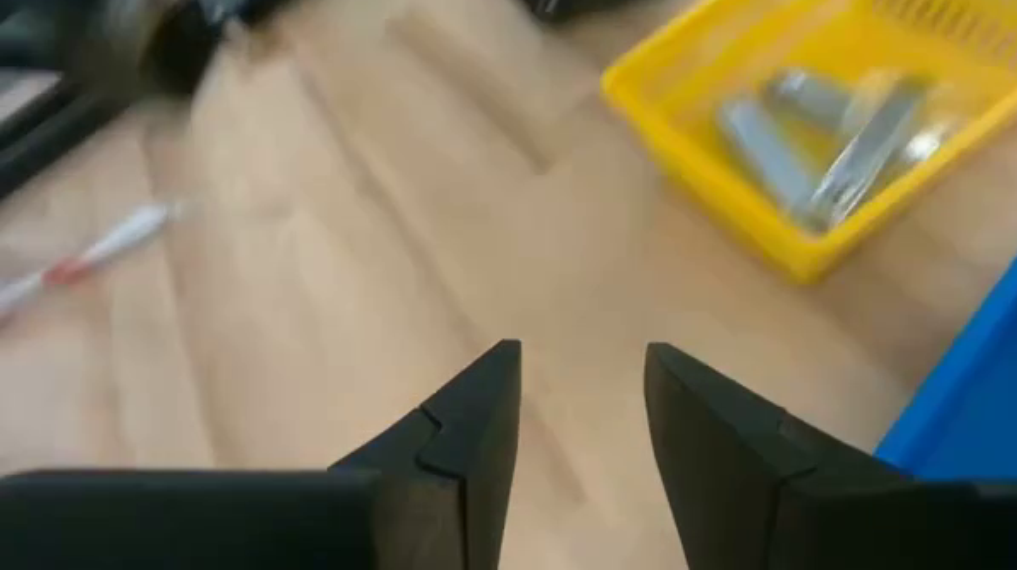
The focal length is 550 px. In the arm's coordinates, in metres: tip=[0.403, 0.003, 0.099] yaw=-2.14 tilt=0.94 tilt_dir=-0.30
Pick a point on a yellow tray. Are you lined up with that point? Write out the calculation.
Yellow tray: pixel (975, 22)
Where the gripper would land if lowered vertically: (672, 465)
Error right in the picture ≈ 0.144 m
Error up in the picture ≈ 0.162 m
Picture right, in the arm's axes = (cos(yaw), sin(yaw)) = (cos(-2.14), sin(-2.14)) = (-0.539, -0.842)
Picture up, in the arm's axes = (-sin(yaw), cos(yaw)) = (0.842, -0.539)
Move = error right * picture right + error up * picture up = 0.144 * (-0.539, -0.842) + 0.162 * (0.842, -0.539) = (0.059, -0.209) m
Target = tip + move = (0.403, 0.003) + (0.059, -0.209) = (0.462, -0.206) m
Length of the move = sqrt(0.059^2 + (-0.209)^2) = 0.217 m
Lined up (within 0.02 m)? 0.217 >= 0.02, so no
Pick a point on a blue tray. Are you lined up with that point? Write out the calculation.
Blue tray: pixel (994, 424)
Where the gripper would land if lowered vertically: (672, 465)
Error right in the picture ≈ 0.101 m
Error up in the picture ≈ 0.007 m
Picture right, in the arm's axes = (cos(yaw), sin(yaw)) = (cos(-2.14), sin(-2.14)) = (-0.539, -0.842)
Picture up, in the arm's axes = (-sin(yaw), cos(yaw)) = (0.842, -0.539)
Move = error right * picture right + error up * picture up = 0.101 * (-0.539, -0.842) + 0.007 * (0.842, -0.539) = (-0.049, -0.089) m
Target = tip + move = (0.403, 0.003) + (-0.049, -0.089) = (0.354, -0.086) m
Length of the move = sqrt((-0.049)^2 + (-0.089)^2) = 0.102 m
Lined up (within 0.02 m)? 0.102 >= 0.02, so no
